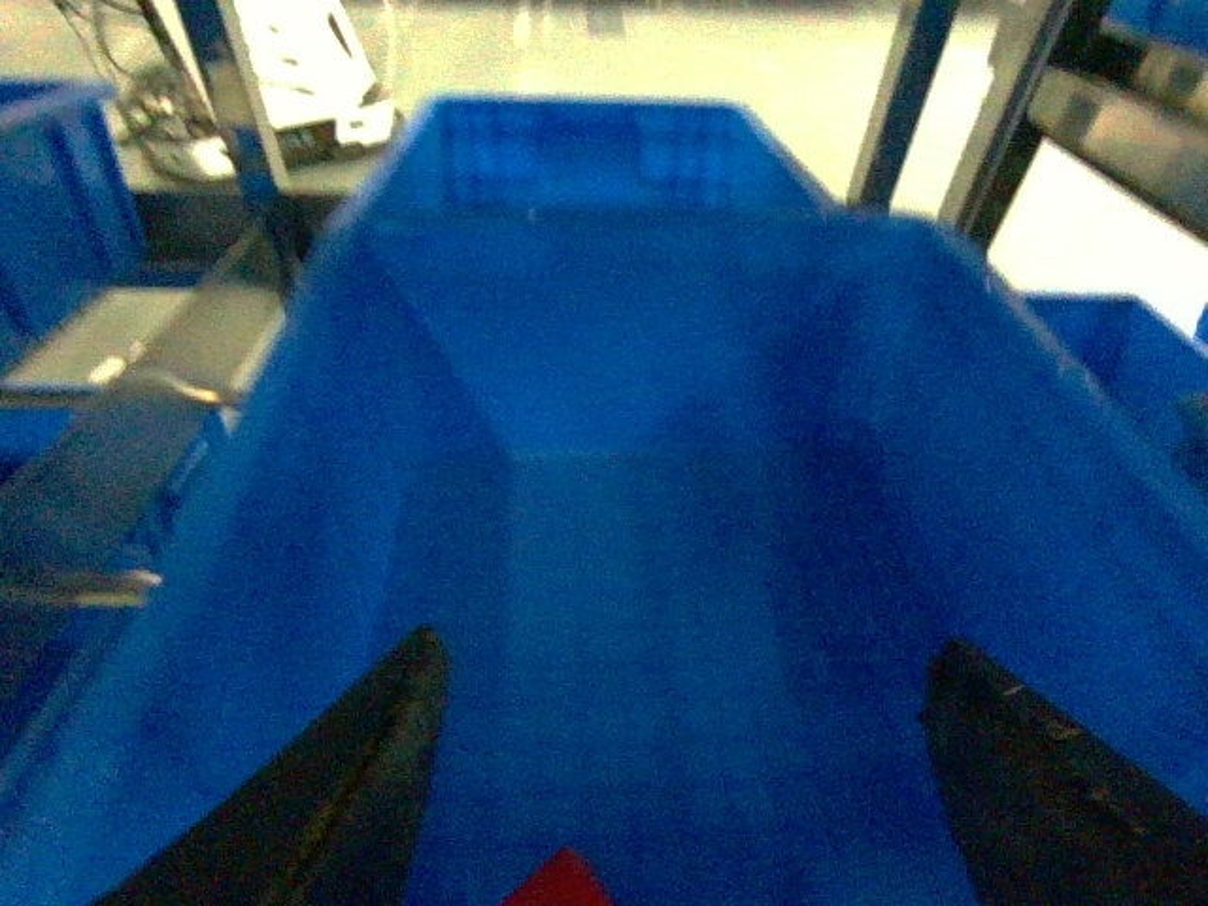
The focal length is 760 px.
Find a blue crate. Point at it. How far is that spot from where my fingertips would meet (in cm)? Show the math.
Where the fingertips would meet: at (681, 643), depth: about 10.1 cm
Blue crate: at (68, 218), depth: about 68.3 cm
Forward = object depth - fingertip depth = 68.3 - 10.1 = 58.2 cm
Right of the fingertips: about -50.0 cm
Down from the fingertips: about -25.3 cm
Straight-line distance = sqrt(forward^2 + right^2 + down^2) = sqrt(58.2^2 + (-50.0)^2 + (-25.3)^2) = 80.8 cm
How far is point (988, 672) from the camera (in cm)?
8.6
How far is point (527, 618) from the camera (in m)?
0.41
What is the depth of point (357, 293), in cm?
37.8
